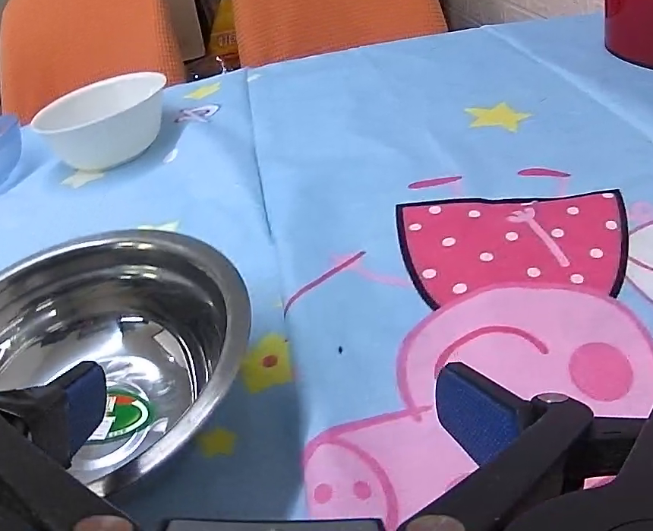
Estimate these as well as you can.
Input: For the spot at x=331, y=485 and the spot at x=152, y=55, whose distance to the camera is larger?
Output: the spot at x=152, y=55
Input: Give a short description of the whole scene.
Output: A gripper reaches over a table with a cartoon pig printed on its cloth. A shiny metal bowl sits at the left, with a white bowl and part of a blue container behind it. Orange chair backs are visible at the far side, and part of a red object shows in the top right corner.
Input: Which is at a greater distance from the camera, the white bowl at pixel x=101, y=120 or the table at pixel x=427, y=97?
Output: the table
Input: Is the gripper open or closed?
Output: It is open.
Input: From this vantage point, how far off is the spot at x=263, y=404?
Output: approximately 210 mm
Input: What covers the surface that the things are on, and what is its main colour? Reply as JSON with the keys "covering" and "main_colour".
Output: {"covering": "tablecloth", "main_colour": "light blue"}
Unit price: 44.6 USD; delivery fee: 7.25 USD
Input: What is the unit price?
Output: 44.6 USD
